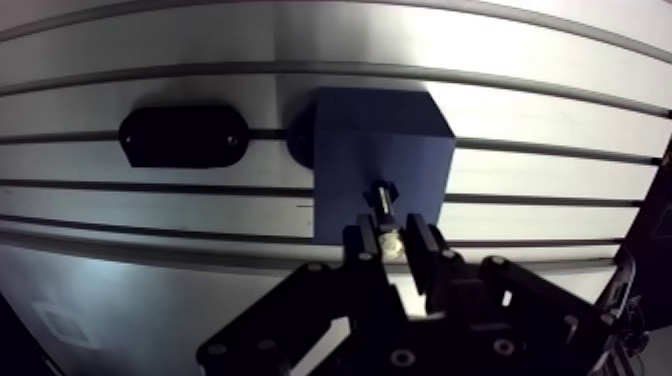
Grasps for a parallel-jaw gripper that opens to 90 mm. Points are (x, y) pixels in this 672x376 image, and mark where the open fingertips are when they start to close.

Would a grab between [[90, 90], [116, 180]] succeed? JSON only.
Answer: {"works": false, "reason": "misses"}

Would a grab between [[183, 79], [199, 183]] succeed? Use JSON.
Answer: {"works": true}

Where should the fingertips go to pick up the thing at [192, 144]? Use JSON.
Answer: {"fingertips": [[178, 94], [186, 170]]}

